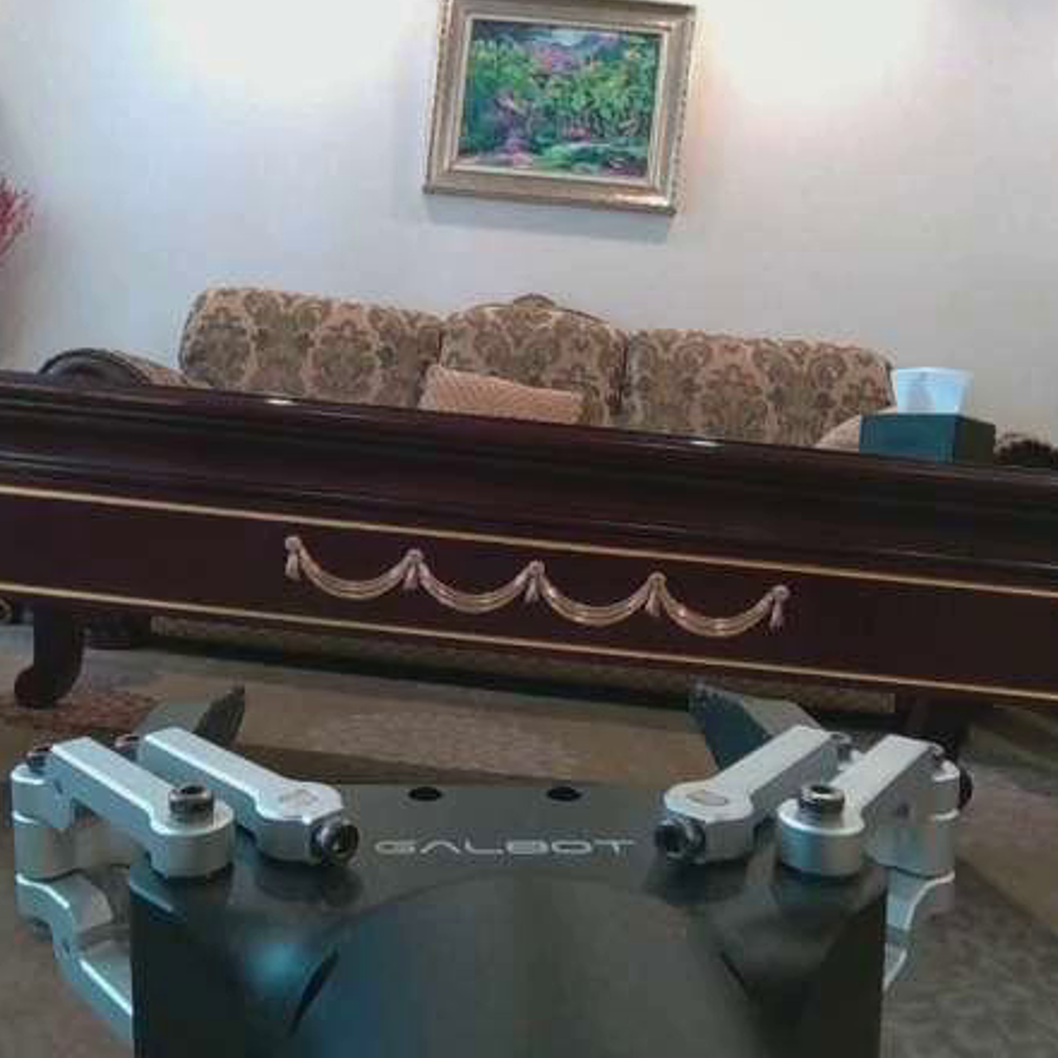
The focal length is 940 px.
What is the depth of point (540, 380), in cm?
267.6
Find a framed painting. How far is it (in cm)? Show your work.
Pixel: (562, 97)
Endpoints: (432, 86), (685, 110)
Span in pixels = sqrt((685 - 432)**2 + (110 - 86)**2) = 254 px
Real span ~ 80.4 cm
Depth = focal length * real span / span in pixels = 940 * 80.4 / 254 = 297.5 cm
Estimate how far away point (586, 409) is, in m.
2.645
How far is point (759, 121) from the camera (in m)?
2.944
